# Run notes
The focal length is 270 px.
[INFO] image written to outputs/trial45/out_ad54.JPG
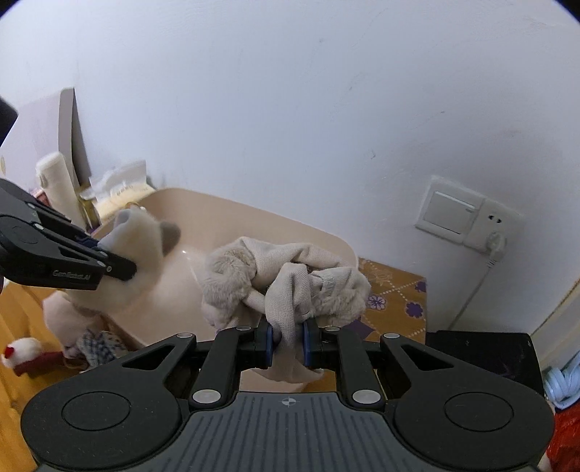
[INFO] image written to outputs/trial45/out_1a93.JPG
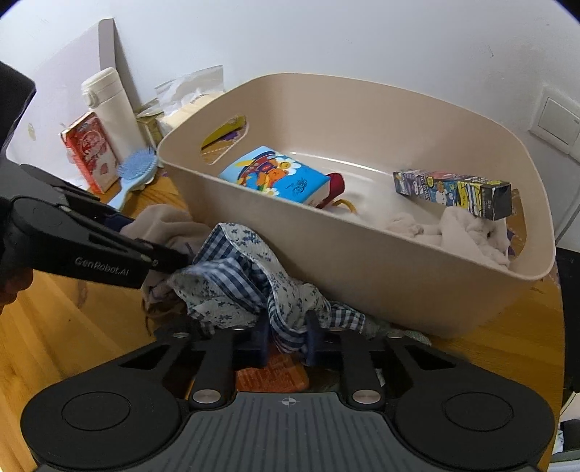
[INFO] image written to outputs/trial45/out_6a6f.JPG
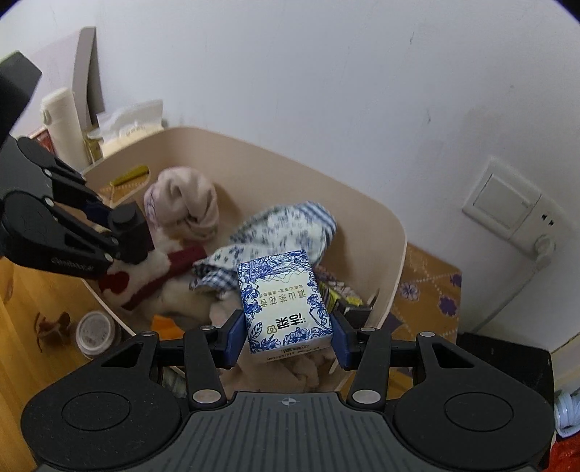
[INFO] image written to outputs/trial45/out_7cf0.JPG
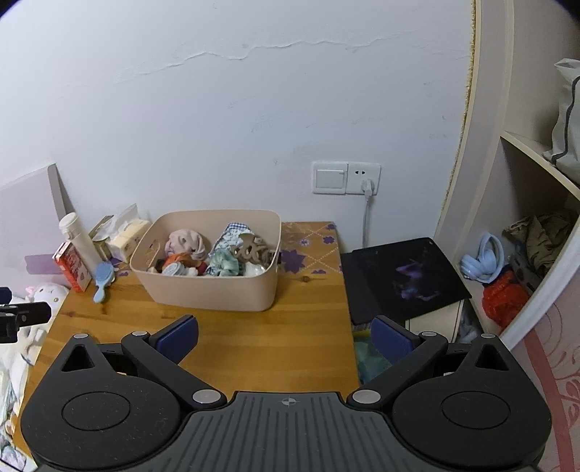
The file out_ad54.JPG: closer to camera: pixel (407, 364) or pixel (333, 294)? Going with pixel (407, 364).
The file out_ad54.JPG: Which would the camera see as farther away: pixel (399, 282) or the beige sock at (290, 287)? Farther: pixel (399, 282)
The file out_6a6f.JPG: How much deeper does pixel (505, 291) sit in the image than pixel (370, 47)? 9.6cm, approximately.
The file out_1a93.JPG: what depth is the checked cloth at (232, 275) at I'd estimate 13.3cm.
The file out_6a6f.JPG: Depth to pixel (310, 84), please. That's 28.4cm.
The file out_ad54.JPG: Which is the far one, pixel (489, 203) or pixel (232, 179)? That would be pixel (232, 179).
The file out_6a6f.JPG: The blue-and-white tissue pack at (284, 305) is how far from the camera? That's 13.1cm.
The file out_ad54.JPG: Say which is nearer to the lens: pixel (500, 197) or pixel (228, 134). pixel (500, 197)
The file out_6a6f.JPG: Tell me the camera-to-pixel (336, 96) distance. Approximately 28.0cm.
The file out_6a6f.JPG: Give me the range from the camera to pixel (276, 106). 32.4cm.
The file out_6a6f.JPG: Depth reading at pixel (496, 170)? I'd say 23.1cm.
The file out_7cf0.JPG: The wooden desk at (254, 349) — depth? Roughly 45.8cm from the viewpoint.
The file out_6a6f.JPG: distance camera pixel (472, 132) The camera is 22.5cm from pixel (472, 132).
